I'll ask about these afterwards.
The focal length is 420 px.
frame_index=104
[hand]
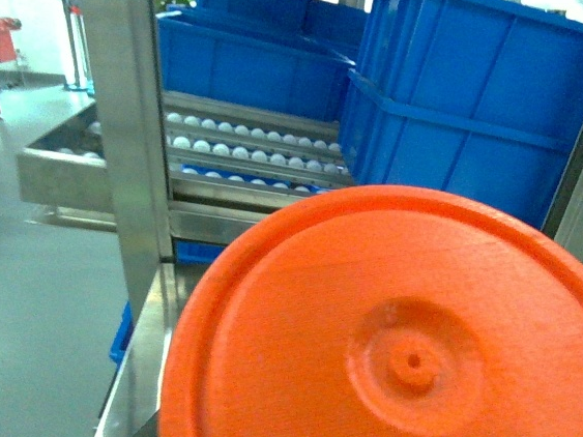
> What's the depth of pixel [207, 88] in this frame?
The camera is 103.3 centimetres from pixel [207, 88].
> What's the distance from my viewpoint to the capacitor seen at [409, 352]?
About 7.1 centimetres from the camera.
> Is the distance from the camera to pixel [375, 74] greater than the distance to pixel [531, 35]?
Yes.
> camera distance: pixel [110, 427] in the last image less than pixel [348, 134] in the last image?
Yes.
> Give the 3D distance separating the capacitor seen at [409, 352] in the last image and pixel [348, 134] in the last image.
Roughly 82.2 centimetres in a straight line.
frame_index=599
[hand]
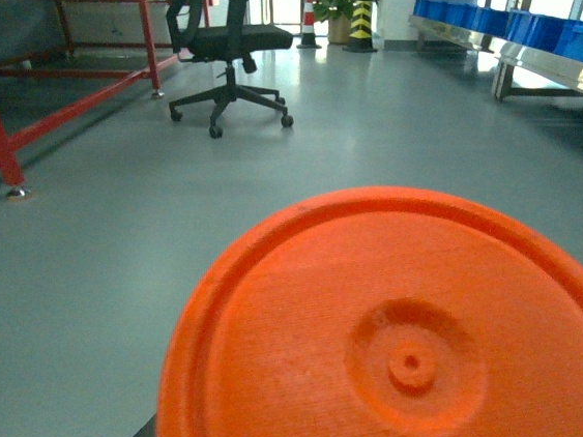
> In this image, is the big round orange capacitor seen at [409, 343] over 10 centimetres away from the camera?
No.
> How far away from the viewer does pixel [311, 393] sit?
About 7.9 centimetres.
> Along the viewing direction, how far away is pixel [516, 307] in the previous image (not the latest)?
About 7.4 centimetres from the camera.
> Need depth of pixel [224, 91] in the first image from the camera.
It's roughly 104.1 centimetres from the lens.
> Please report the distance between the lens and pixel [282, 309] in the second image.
Its depth is about 9.2 centimetres.
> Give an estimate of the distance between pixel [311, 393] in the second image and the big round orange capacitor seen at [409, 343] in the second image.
Roughly 2.2 centimetres.
